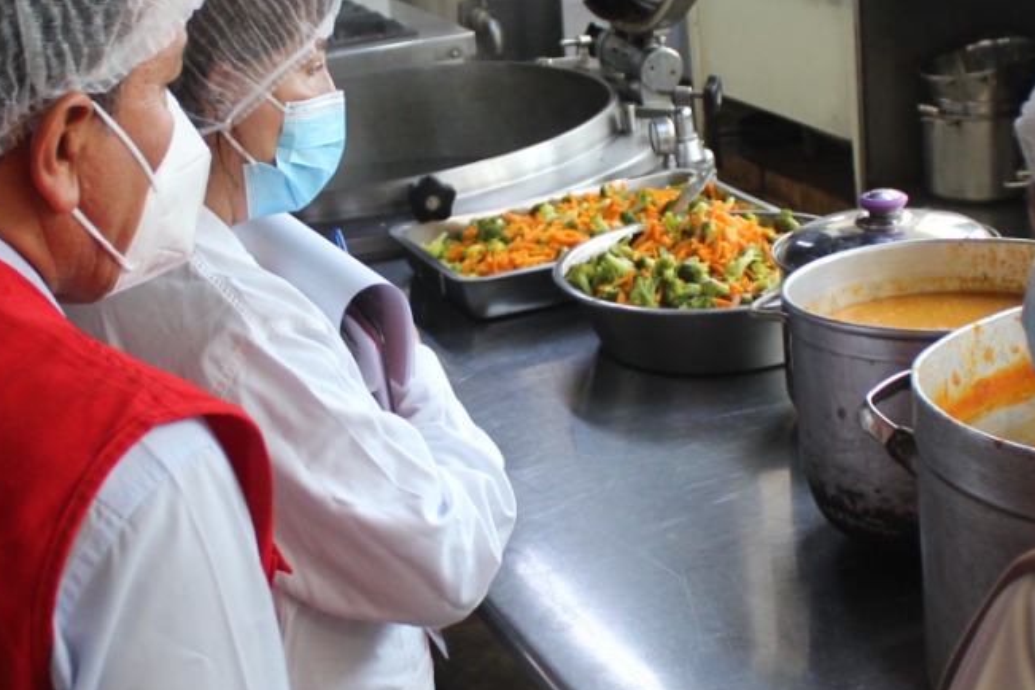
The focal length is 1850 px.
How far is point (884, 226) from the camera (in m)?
2.156
